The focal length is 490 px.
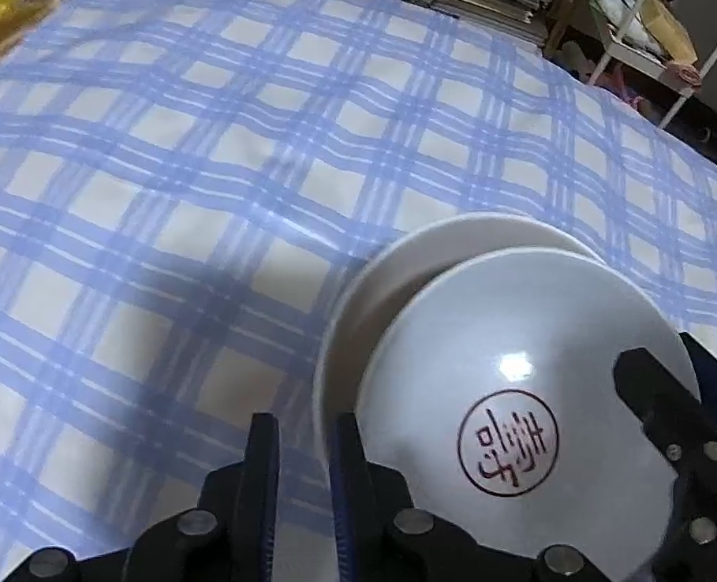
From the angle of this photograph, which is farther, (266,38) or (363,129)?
(266,38)

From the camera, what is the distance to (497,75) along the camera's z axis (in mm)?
318

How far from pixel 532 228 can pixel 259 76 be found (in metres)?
0.191

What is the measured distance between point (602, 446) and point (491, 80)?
25.6cm

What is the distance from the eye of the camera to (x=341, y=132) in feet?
0.862

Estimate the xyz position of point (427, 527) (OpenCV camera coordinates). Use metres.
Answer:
(0.013, 0.041, 0.077)

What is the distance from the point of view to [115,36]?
277 millimetres

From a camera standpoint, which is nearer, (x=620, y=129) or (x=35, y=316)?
(x=35, y=316)

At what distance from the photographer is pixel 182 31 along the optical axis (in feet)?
0.930

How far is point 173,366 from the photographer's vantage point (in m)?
0.187

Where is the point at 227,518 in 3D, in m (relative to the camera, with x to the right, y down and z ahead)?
(-0.022, 0.040, 0.077)

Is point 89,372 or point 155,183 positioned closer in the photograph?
point 89,372

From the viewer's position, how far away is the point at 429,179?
0.844ft

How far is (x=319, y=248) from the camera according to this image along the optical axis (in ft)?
0.737

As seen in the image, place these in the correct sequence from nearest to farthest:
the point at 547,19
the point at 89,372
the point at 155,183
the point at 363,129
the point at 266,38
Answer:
1. the point at 89,372
2. the point at 155,183
3. the point at 363,129
4. the point at 266,38
5. the point at 547,19

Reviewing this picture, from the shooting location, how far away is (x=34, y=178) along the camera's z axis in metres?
0.212

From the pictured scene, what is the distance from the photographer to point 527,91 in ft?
1.044

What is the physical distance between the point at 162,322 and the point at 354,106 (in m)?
0.169

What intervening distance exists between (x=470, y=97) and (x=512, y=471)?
235mm

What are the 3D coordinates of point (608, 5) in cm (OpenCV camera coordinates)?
(44.2, -48.5, 64.8)

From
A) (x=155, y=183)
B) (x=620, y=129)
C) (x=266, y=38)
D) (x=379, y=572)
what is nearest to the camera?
(x=379, y=572)

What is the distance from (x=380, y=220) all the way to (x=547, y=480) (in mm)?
143

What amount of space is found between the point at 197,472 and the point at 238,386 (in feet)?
0.129
